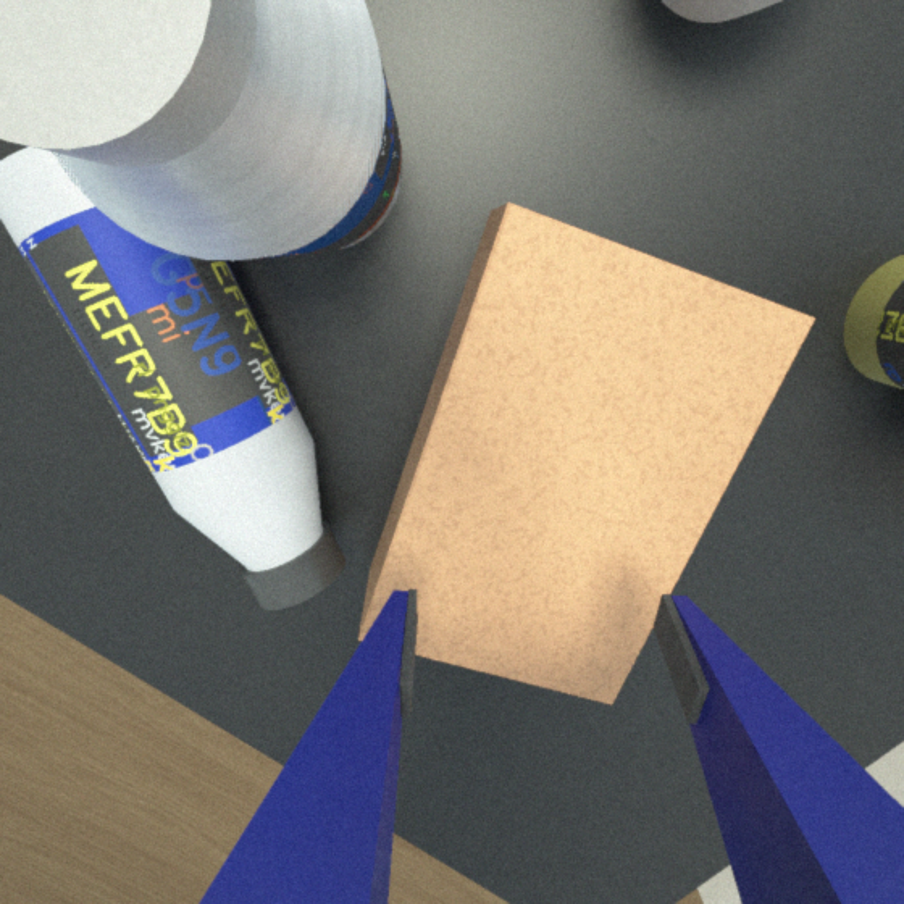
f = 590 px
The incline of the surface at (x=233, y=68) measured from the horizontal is 90°.
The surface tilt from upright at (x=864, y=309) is 0°.
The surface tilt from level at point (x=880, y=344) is 89°.
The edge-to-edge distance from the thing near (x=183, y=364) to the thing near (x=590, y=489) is 1.0 cm.
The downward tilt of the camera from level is 70°.
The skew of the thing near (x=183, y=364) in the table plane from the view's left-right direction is 69°.
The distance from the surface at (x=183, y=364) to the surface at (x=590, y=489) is 11.1 cm.
